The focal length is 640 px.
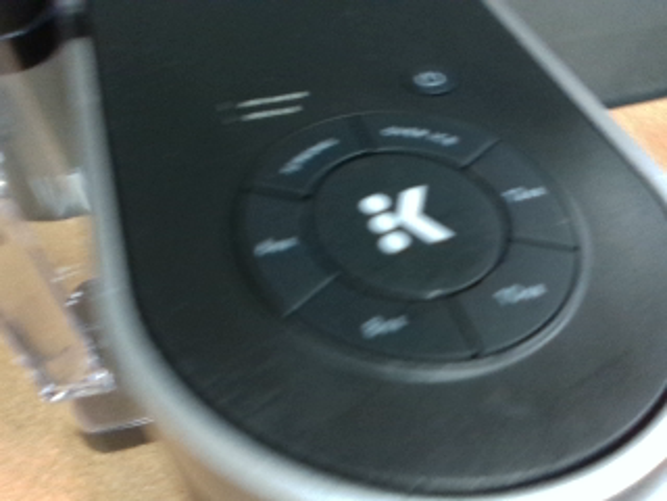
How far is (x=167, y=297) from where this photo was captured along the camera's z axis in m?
0.112

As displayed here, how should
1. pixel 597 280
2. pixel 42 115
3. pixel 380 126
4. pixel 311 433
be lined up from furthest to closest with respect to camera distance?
pixel 42 115 → pixel 380 126 → pixel 597 280 → pixel 311 433

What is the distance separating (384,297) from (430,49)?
8.0 cm

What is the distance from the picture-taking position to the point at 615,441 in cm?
9.9

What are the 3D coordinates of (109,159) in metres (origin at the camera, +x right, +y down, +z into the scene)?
(-0.050, -0.019, 0.136)

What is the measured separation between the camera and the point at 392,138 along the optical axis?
0.140 m

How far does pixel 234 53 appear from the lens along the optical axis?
16.0 centimetres

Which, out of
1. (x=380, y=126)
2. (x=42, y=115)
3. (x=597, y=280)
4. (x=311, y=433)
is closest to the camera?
(x=311, y=433)

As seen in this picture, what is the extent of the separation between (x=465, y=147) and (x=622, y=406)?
0.062 meters

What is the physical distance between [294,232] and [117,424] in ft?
1.022

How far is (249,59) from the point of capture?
159 millimetres

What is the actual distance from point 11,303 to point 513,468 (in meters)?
0.184

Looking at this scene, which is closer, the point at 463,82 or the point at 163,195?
the point at 163,195

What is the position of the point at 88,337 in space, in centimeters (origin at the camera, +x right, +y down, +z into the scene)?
(-9.8, 3.3, 24.7)

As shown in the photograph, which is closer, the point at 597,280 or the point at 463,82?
the point at 597,280

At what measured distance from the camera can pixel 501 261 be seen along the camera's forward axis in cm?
12.0

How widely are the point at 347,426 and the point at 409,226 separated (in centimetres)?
4.3

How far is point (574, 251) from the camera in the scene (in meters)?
0.122

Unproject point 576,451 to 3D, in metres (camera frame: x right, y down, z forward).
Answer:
(0.035, 0.031, 0.098)

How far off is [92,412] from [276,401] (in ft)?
1.028

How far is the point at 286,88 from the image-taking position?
0.498ft

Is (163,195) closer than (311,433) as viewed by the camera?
No

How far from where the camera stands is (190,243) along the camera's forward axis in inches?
4.73
